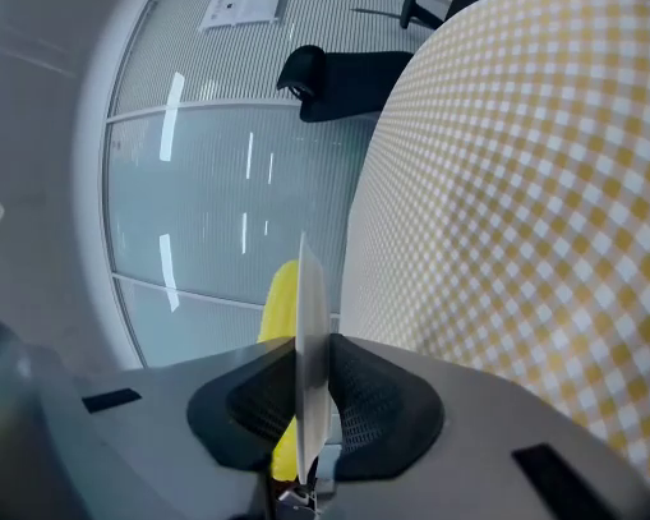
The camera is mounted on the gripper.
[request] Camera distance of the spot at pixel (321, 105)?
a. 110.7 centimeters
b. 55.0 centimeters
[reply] b
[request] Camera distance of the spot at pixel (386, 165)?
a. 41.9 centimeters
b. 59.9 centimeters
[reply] a
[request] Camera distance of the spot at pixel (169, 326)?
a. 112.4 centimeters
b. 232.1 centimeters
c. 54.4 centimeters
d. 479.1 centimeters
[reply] a
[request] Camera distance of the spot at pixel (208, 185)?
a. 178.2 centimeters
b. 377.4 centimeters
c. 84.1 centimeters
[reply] c
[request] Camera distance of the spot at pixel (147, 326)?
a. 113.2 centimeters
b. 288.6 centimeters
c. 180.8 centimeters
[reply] a
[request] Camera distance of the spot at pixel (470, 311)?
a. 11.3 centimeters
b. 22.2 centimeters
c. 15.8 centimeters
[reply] c
